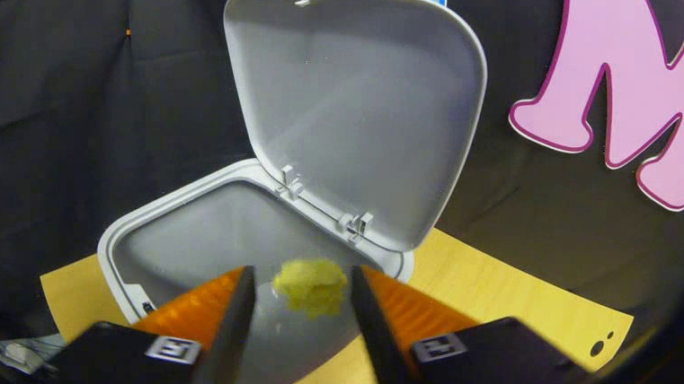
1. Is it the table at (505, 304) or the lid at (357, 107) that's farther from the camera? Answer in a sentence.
As for the table at (505, 304) and the lid at (357, 107), the farther away is the table.
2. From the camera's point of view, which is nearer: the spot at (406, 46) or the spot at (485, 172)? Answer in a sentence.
Checking the spot at (406, 46) against the spot at (485, 172), the one with less depth is the spot at (406, 46).
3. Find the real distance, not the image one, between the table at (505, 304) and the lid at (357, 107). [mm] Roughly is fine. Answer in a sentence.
The Euclidean distance from the table at (505, 304) to the lid at (357, 107) measures 615 millimeters.
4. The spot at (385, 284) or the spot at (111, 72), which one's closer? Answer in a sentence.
For the spot at (111, 72) versus the spot at (385, 284), closer to the camera is the spot at (385, 284).
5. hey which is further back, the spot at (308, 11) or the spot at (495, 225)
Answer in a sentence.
Between the spot at (308, 11) and the spot at (495, 225), the greater distance from the camera belongs to the spot at (495, 225).
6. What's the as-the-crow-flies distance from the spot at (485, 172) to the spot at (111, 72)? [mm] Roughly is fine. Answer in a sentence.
The spot at (485, 172) and the spot at (111, 72) are 796 millimeters apart.
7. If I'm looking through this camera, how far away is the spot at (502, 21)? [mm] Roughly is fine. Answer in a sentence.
The spot at (502, 21) appears at a camera distance of 282 millimeters.
